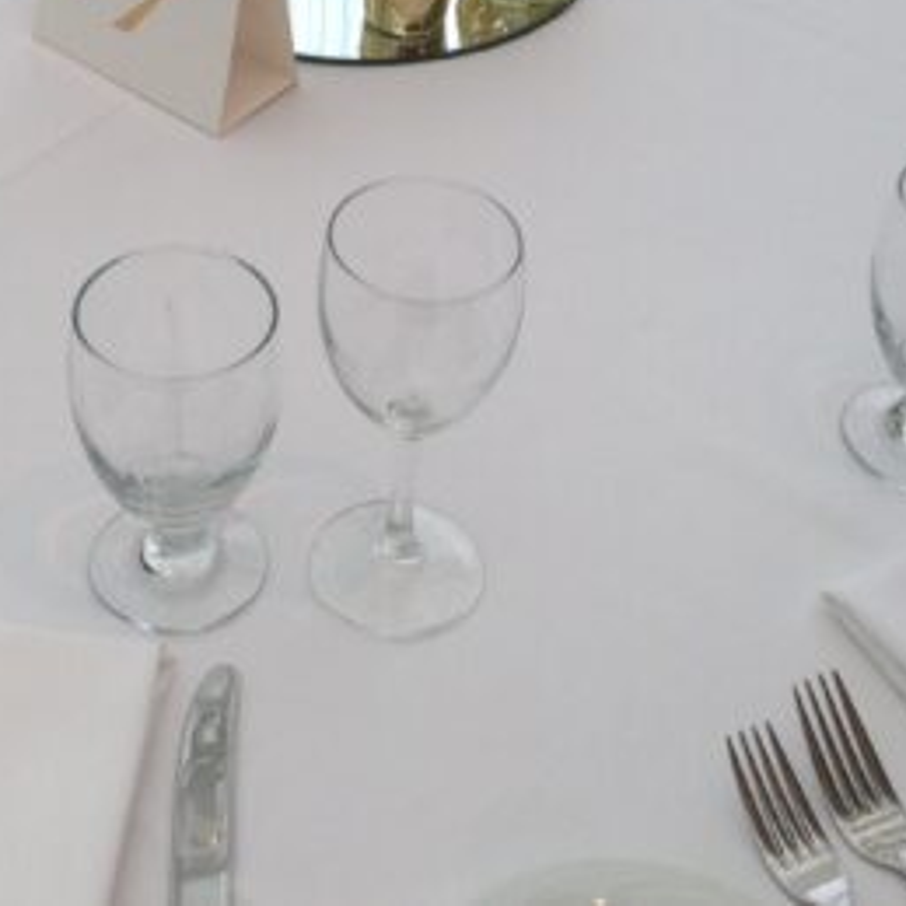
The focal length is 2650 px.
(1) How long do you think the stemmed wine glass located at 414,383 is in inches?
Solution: It measures roughly 7.3 inches.
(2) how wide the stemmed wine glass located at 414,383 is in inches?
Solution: About 2.5 inches across.
